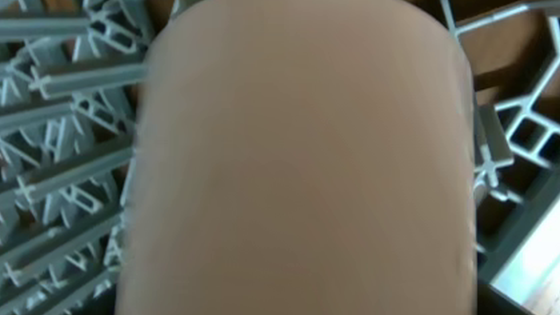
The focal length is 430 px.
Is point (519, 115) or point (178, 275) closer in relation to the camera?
point (178, 275)

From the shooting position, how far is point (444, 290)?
73 mm

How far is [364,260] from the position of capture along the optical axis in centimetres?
6.7

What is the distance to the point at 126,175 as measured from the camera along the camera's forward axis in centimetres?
28.1

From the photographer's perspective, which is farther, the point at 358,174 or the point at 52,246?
the point at 52,246

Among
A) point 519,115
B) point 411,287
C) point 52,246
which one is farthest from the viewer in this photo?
point 52,246

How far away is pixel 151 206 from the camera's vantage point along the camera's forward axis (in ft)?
0.26

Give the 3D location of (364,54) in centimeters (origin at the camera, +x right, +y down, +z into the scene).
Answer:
(1.5, -1.8, 7.6)

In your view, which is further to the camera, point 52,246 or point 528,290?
point 52,246

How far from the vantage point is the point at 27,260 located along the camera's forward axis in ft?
0.74

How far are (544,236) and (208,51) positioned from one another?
17.2cm

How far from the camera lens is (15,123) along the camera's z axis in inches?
9.43

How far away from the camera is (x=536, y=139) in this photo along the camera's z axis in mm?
182

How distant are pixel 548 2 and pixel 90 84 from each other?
0.632 feet

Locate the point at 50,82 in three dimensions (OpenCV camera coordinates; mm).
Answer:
(-90, -30, 174)

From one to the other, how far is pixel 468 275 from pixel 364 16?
0.05 m

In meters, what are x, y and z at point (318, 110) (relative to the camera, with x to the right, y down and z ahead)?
(0.006, -0.008, 0.072)

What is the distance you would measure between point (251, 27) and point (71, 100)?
22.6cm

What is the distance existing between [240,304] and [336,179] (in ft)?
0.08

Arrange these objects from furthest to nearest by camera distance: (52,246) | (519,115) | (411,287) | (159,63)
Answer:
(52,246), (519,115), (159,63), (411,287)

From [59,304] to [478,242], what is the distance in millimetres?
247

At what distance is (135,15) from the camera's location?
0.24 meters

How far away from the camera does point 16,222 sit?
0.34m
